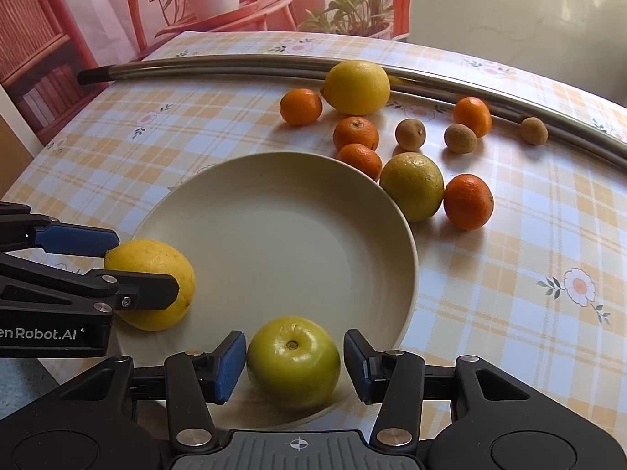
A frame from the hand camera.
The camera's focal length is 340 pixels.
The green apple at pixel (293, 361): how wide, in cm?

3.7 cm

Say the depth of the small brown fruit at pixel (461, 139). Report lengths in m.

0.249 m

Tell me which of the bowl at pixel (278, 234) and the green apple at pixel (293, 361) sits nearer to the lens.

the green apple

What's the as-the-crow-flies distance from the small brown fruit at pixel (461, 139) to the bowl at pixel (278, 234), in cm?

17.1 cm

